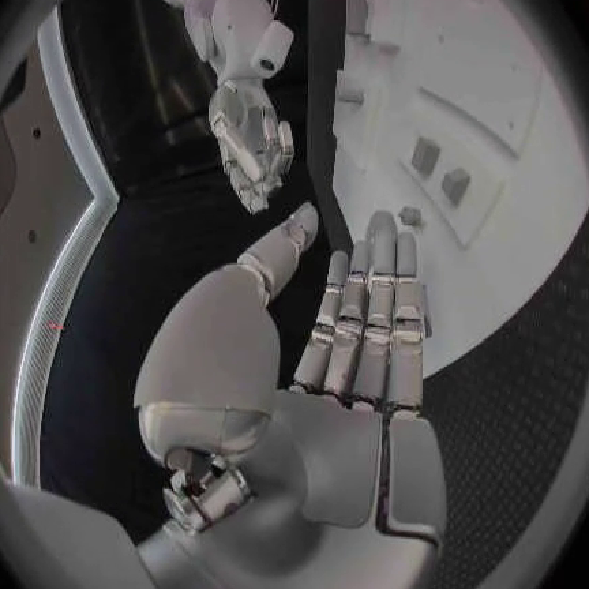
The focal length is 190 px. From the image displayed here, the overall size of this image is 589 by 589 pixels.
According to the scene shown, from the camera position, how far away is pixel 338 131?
294 mm

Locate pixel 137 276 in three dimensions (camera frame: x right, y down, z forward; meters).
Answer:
(-0.957, -0.081, 0.859)

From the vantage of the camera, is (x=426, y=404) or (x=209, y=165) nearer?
(x=426, y=404)

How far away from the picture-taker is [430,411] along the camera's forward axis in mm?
152

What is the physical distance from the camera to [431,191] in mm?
125

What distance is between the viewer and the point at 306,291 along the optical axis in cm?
83.5

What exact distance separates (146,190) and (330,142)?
172.0 centimetres

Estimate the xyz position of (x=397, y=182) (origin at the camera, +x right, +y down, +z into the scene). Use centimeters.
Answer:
(12.1, -10.3, 17.9)

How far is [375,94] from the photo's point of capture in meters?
0.17

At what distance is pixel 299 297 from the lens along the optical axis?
0.82 m

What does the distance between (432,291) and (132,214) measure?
1.83m

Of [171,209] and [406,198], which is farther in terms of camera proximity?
[171,209]

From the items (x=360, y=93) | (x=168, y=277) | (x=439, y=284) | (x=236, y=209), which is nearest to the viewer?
(x=439, y=284)

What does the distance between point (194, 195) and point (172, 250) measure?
0.43 metres

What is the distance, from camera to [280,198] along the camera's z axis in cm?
112.1

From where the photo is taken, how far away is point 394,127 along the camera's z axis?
15.7 centimetres

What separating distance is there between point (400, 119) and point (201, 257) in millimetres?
1011

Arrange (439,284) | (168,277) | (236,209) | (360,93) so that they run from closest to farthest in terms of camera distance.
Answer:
(439,284), (360,93), (168,277), (236,209)

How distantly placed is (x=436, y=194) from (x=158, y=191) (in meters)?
1.80

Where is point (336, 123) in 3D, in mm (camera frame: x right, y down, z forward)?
(87, -270, 298)

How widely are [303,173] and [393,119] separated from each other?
1.20 m

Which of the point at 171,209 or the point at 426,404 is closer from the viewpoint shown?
the point at 426,404

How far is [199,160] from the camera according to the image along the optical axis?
3.886 ft
